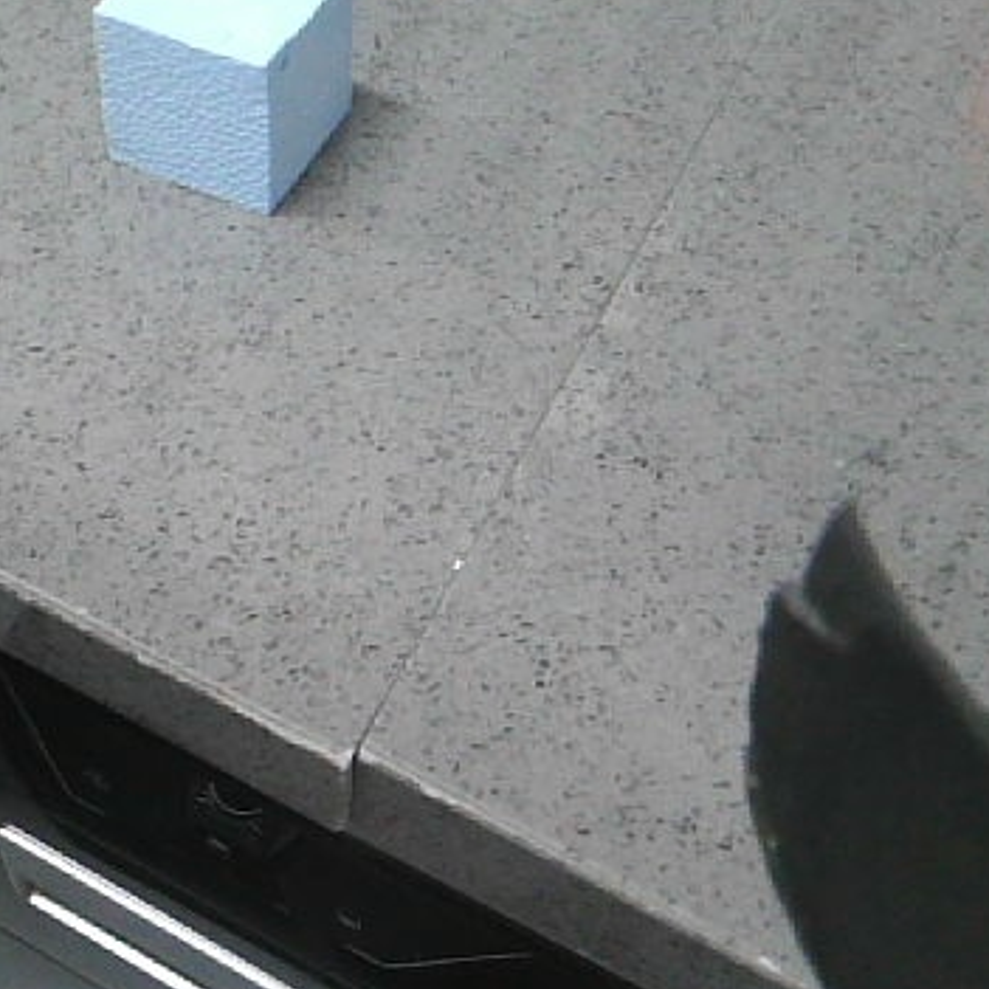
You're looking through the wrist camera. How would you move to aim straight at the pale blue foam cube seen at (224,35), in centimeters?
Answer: 2.7 centimetres left and 1.0 centimetres up
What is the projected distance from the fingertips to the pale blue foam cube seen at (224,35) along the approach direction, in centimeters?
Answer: 31.1 centimetres
